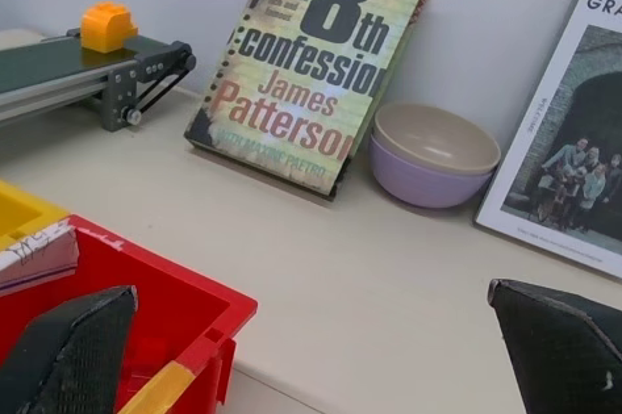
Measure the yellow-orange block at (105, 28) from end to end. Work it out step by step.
Real size ≈ 6.4 cm
Edge pixels: (82, 47), (127, 10)
Apparent size = √((127 - 82)² + (47 - 10)²) = 58 px
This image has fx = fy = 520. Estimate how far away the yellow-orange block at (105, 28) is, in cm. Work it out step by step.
Depth = focal length · real size / apparent size = 520 · 6.4 / 58 = 57.4 cm
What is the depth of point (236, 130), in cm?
53.2
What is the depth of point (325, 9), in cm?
52.7
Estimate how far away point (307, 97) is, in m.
0.519
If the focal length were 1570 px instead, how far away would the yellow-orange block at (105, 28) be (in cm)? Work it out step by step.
Depth = focal length · real size / apparent size = 1570 · 6.4 / 58 = 173.2 cm
